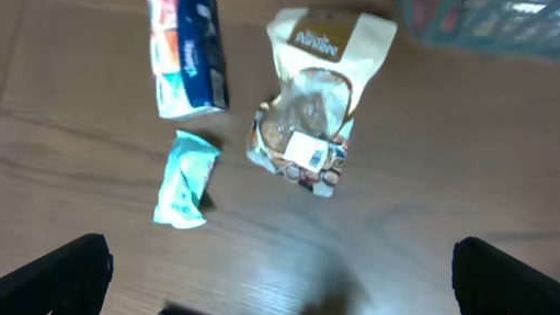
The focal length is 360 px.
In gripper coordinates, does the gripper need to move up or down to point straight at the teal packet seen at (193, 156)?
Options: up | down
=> down
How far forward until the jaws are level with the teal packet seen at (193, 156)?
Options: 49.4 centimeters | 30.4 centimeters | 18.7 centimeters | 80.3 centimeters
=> 30.4 centimeters
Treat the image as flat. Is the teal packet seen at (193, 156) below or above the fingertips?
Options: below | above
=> above
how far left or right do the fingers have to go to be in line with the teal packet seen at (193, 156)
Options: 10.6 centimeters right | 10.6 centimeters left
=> 10.6 centimeters left
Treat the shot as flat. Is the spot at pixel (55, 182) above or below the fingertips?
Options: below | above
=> above
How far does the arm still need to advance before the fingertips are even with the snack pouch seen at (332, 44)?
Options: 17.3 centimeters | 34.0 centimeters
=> 34.0 centimeters
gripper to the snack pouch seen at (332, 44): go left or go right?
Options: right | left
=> right
